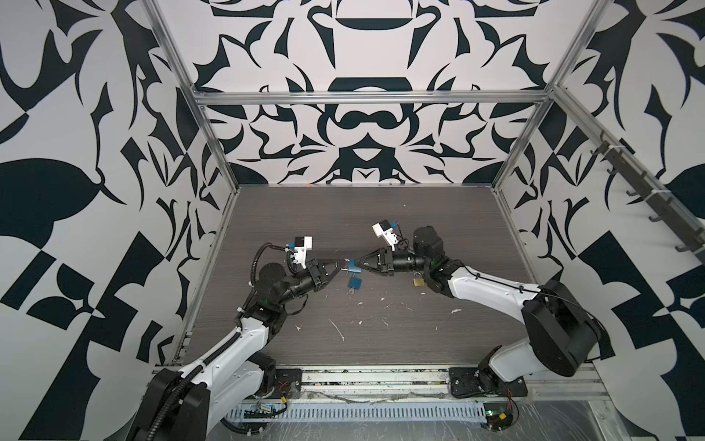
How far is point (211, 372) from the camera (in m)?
0.457
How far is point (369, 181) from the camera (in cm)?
127.4
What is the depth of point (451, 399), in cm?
73.5
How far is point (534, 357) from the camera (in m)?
0.487
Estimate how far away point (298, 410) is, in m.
0.718
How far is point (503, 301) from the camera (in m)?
0.521
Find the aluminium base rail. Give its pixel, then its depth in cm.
(318, 384), 76.6 cm
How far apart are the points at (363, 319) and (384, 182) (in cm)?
63.4
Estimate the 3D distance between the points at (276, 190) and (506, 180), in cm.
102.2
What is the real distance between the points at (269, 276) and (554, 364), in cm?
55.1
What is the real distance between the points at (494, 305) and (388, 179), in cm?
81.2
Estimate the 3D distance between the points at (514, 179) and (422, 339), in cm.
79.0
